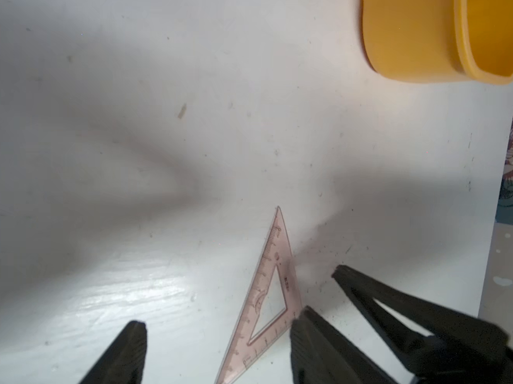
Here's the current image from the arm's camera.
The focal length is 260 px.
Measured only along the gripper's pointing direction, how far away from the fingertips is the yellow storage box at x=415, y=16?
Approx. 128 mm

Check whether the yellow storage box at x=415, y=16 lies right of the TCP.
Yes

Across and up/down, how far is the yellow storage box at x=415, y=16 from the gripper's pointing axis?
123 mm right / 102 mm up

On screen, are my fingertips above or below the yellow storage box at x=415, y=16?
Below

